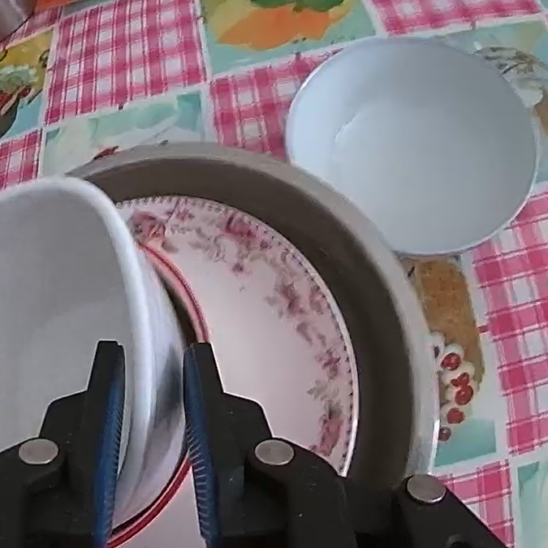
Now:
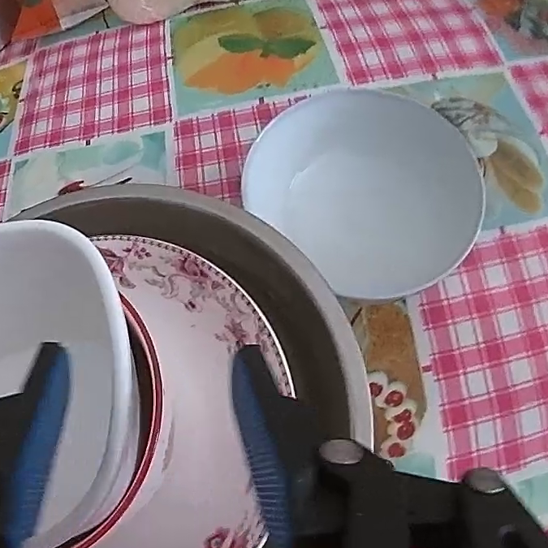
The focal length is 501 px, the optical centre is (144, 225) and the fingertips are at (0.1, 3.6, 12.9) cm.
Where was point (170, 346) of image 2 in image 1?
[218, 312]
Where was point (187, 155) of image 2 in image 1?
[224, 114]
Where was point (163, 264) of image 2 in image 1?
[207, 225]
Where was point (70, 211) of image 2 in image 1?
[106, 175]
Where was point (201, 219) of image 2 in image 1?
[245, 176]
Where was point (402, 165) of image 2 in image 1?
[449, 115]
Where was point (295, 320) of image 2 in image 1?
[351, 278]
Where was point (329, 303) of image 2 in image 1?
[385, 259]
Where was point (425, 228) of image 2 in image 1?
[479, 179]
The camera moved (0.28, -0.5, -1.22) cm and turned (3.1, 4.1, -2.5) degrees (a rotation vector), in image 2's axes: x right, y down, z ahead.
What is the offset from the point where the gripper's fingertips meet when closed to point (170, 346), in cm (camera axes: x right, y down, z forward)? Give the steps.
Same point in image 1: (218, 312)
Lens distortion: small
With the camera's turn undone = (218, 312) rotated by (-3.1, -4.1, 2.5) degrees = (178, 342)
Shift in x = 178 - 170 = 8 px, too small to triangulate
Depth ≈ 22.3 cm
Right of the camera = (x - centre x) · depth / focal length = (170 - 144) · 22.3 / 501 = 1.2 cm
Down from the camera = (y - centre y) · depth / focal length = (346 - 225) · 22.3 / 501 = 5.4 cm
From the fingertips = (right, down, depth) - fingertips = (1.2, 5.4, 22.3) - (0.1, 3.6, 12.9) = (1.1, 1.8, 9.4) cm
If I closed now, would that point be between the fingertips? no
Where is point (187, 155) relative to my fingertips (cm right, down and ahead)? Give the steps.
Same point in image 1: (224, 114)
Lens distortion: small
With the camera's turn undone = (224, 114) rotated by (-3.1, -4.1, 2.5) degrees = (191, 146)
Shift in y = 146 - 155 = -9 px, too small to triangulate
Depth ≈ 31.5 cm
Right of the camera = (x - centre x) · depth / focal length = (187 - 144) · 31.5 / 501 = 2.7 cm
Down from the camera = (y - centre y) · depth / focal length = (155 - 225) · 31.5 / 501 = -4.4 cm
From the fingertips = (right, down, depth) - fingertips = (2.7, -4.4, 31.5) - (0.1, 3.6, 12.9) = (2.6, -8.0, 18.6) cm
If I closed now, would that point be between the fingertips? no
